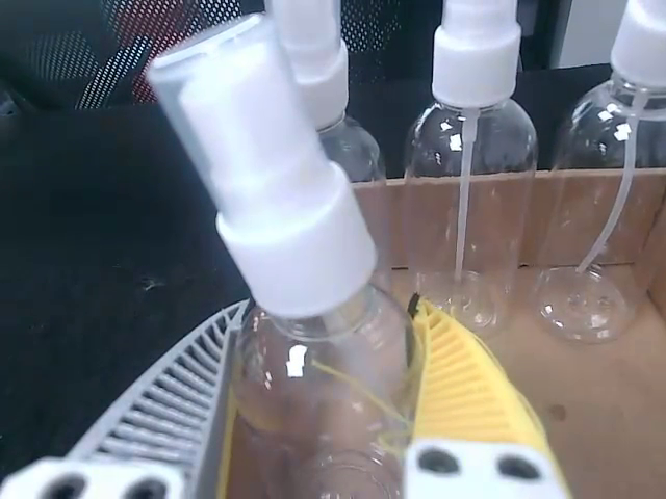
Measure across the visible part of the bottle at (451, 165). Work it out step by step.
Actual span: about 3.9 cm
Edge pixels: (406, 163), (535, 169)
Span in pixels = sqrt((535 - 406)^2 + (169 - 163)^2) = 129 px
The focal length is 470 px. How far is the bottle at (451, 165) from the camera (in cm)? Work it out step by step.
Distance from the camera = focal length * actual span / span in pixels = 470 * 3.9 / 129 = 14.2 cm
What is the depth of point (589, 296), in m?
0.189
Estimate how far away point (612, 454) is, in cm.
16.9
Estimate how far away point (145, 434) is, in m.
0.084
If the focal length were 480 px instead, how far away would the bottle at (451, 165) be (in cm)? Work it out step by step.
Distance from the camera = focal length * actual span / span in pixels = 480 * 3.9 / 129 = 14.5 cm
